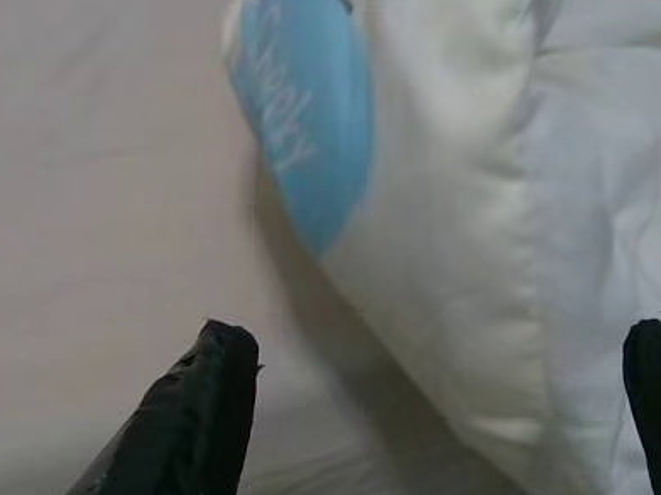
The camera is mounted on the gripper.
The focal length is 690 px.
Is pixel x=185, y=206 less than 380 millimetres from the camera? Return JSON. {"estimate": true}
Is pixel x=541, y=443 less than 80 millimetres from the camera? Return JSON. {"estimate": false}
Is pixel x=398, y=436 less than 100 millimetres from the camera? Return JSON. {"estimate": false}
Is pixel x=323, y=367 less than 580 millimetres from the camera? Return JSON. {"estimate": true}
Is pixel x=516, y=24 less than 60 millimetres from the camera? Return JSON. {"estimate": false}
